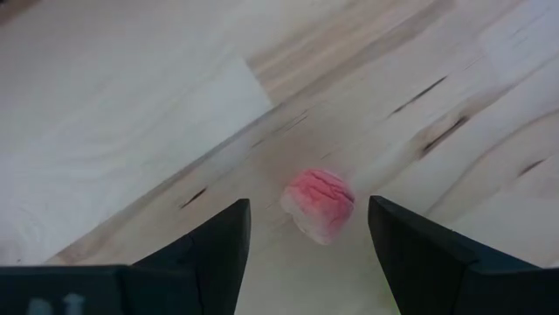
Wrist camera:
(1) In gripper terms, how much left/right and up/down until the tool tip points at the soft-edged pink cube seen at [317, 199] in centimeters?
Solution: 0.3 centimetres right, then 0.3 centimetres up
